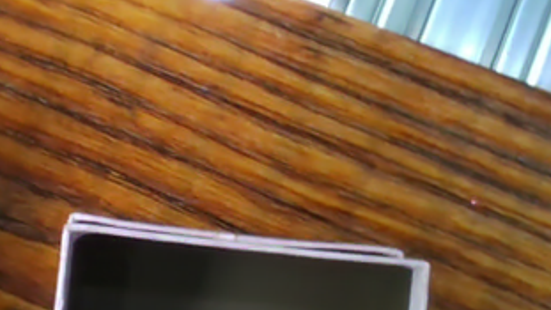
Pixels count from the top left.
true distance the spot at pixel (123, 245) to the spot at pixel (429, 103) (centimeters):
16.6
distance camera to the spot at pixel (130, 192) (centimeters):
38.3
Distance (the spot at pixel (130, 192), the spot at pixel (468, 82)) (centimeters):
17.6
lens-to-spot at pixel (380, 13) distance (centimeters):
40.9
